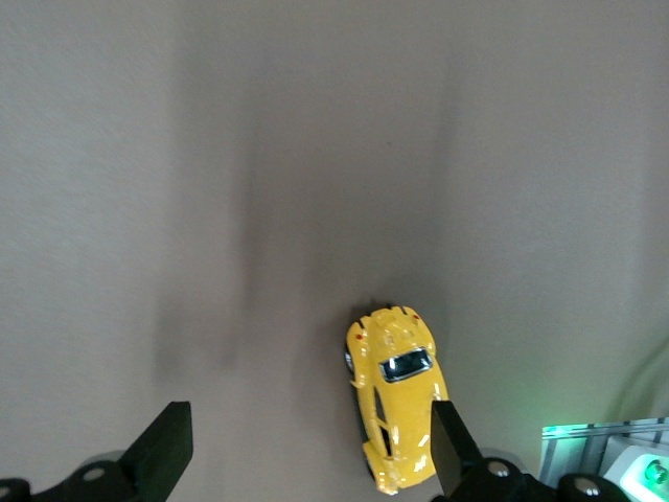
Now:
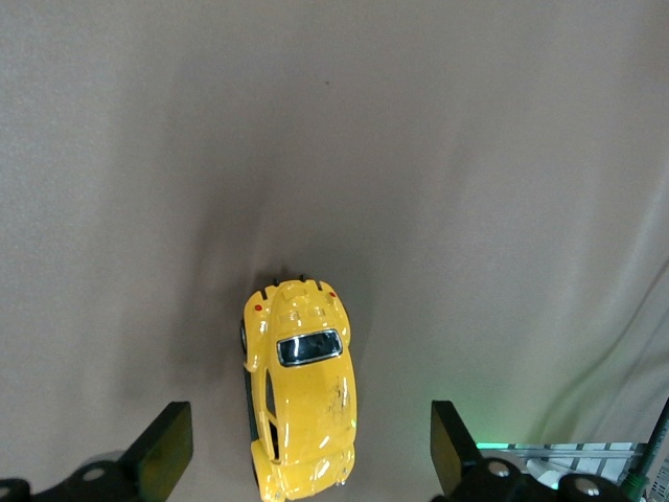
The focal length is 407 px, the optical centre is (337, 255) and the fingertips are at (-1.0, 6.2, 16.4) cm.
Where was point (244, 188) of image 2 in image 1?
[333, 240]
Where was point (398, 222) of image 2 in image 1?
[462, 245]
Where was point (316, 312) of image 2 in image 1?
[406, 334]
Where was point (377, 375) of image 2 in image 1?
[459, 377]
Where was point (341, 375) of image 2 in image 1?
[433, 384]
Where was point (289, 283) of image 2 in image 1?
[379, 312]
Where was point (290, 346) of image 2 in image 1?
[390, 366]
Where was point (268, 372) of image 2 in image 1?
[375, 388]
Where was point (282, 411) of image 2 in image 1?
[391, 418]
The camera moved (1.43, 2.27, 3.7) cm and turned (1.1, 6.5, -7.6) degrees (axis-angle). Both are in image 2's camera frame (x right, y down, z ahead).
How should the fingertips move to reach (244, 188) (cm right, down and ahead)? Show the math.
Match in image 1: (333, 240)
Lens distortion: small
Corrected for the turn = (333, 240) rotated by (-1.1, -6.5, 7.6) degrees = (288, 244)
Shift in y = 244 - 188 = 56 px
Pixels from centre = 244 - 255 = -11 px
Depth = (focal length × move down - pixels from centre × move ahead) / shift = (407 × 2.27 - (-11) × 3.7) / 56 = (923.89 - (-40.7)) / 56 = 964.59 / 56 = 17.2 cm
Right of the camera = (x - centre x) × depth / focal length = (244 - 337) × 17.2 / 407 = -3.9 cm
Down from the camera = (y - centre y) × depth / focal length = (188 - 255) × 17.2 / 407 = -2.8 cm
Offset = (right, down, depth) - fingertips = (-3.9, -2.8, 17.2) - (-1.0, 6.2, 16.4) = (-2.9, -9.0, 0.8) cm
Is that point where the fingertips would close? no
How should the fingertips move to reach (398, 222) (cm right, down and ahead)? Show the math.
Match in image 1: (462, 245)
Lens distortion: small
Corrected for the turn = (462, 245) rotated by (-1.1, -6.5, 7.6) degrees = (413, 266)
Shift in y = 266 - 222 = 44 px
Pixels from centre = 266 - 255 = 11 px
Depth = (focal length × move down - pixels from centre × move ahead) / shift = (407 × 2.27 - 11 × 3.7) / 44 = (923.89 - 40.7) / 44 = 883.19 / 44 = 20.1 cm
Right of the camera = (x - centre x) × depth / focal length = (398 - 337) × 20.1 / 407 = 3.0 cm
Down from the camera = (y - centre y) × depth / focal length = (222 - 255) × 20.1 / 407 = -1.6 cm
Offset = (right, down, depth) - fingertips = (3.0, -1.6, 20.1) - (-1.0, 6.2, 16.4) = (4.0, -7.8, 3.7) cm
Is that point where the fingertips would close? no
